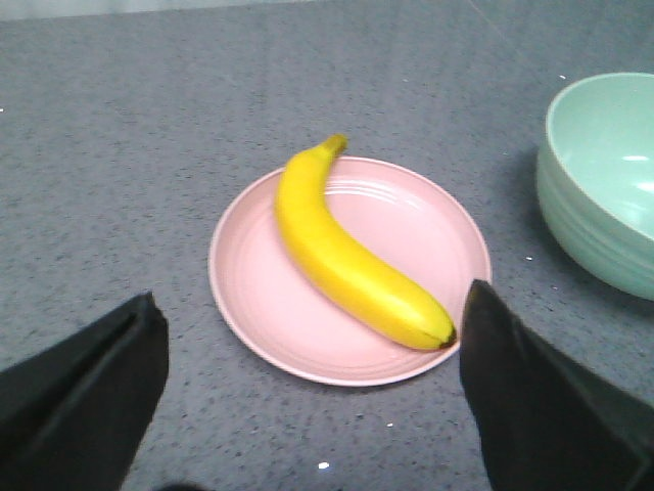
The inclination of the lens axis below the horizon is 51°.
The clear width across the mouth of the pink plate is 7 inches.
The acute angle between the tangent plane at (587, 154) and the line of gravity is 37°.
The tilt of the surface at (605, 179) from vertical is 62°.
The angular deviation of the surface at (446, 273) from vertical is 68°.
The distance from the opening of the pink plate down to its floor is 1 inch.
